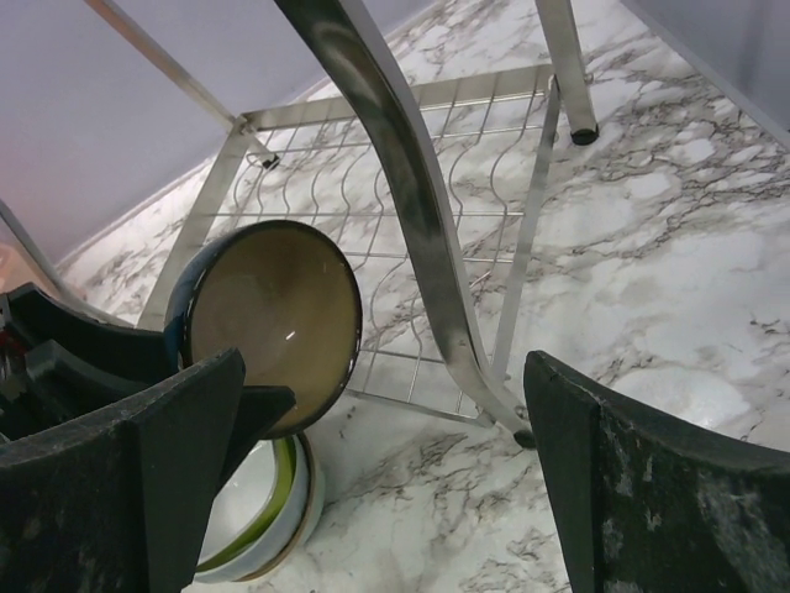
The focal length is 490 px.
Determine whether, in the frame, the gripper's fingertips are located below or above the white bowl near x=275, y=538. above
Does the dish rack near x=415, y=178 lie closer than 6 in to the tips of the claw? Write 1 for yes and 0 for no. 1
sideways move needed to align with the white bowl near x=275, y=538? 7.3 cm left
